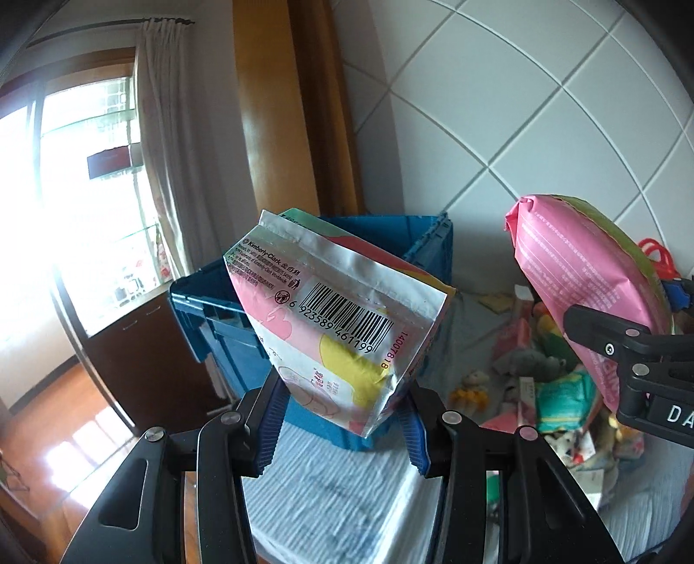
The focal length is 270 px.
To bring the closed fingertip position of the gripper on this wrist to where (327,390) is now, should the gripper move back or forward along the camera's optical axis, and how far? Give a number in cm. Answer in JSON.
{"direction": "back", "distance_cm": 4.2}

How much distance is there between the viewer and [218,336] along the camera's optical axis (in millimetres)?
423

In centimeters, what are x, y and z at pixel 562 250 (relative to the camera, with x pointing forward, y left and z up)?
(9.6, -10.6, 2.3)

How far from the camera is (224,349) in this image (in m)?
0.447

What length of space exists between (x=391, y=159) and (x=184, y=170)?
114.5 cm

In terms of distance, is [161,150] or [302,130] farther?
[161,150]

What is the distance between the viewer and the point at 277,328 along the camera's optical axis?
82mm

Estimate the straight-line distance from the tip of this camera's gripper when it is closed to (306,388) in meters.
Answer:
0.039

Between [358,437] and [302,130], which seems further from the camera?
[302,130]

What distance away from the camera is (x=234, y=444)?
0.218 ft

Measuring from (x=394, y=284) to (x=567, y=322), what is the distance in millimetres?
99

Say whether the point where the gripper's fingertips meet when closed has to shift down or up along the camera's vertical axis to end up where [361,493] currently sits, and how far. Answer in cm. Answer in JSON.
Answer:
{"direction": "down", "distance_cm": 28.2}

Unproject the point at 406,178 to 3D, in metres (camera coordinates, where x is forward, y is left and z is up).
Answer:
(0.836, -0.220, 0.404)

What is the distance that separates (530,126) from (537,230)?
0.810 meters

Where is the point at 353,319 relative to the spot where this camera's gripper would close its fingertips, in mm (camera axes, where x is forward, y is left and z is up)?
(-55, -3, 29)

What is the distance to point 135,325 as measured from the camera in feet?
3.738

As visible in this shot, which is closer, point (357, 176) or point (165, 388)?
point (357, 176)

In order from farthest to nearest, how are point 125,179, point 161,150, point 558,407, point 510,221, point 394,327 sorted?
point 125,179 > point 161,150 > point 558,407 > point 510,221 > point 394,327

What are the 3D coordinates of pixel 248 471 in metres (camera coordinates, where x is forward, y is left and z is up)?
(0.062, 0.027, -0.050)

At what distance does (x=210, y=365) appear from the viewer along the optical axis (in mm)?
1426

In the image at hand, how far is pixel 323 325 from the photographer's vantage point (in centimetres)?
7.5

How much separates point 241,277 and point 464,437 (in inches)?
3.30

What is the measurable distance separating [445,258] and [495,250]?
36.8 centimetres

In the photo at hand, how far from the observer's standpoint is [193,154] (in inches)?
47.62

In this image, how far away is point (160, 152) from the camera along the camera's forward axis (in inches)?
37.96

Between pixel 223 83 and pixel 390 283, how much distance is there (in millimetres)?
1631

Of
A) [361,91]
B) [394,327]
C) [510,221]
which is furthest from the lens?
[361,91]
